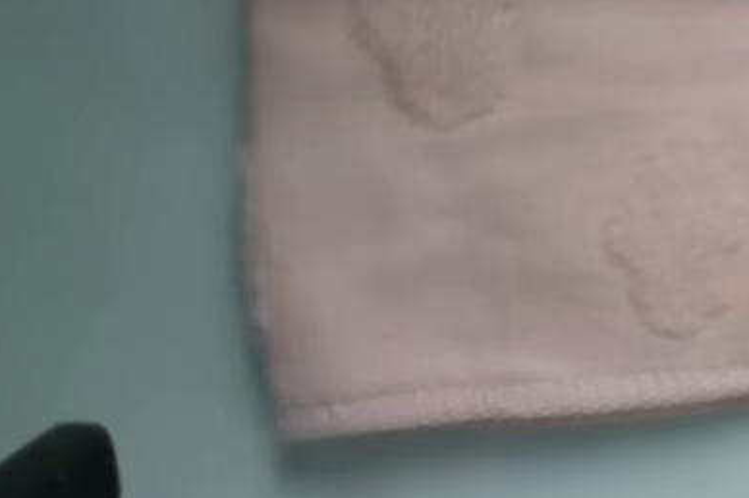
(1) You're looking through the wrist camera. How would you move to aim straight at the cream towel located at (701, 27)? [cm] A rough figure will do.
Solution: Right by 3 centimeters, then up by 1 centimeter
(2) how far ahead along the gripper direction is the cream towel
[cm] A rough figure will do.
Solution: 11 centimeters
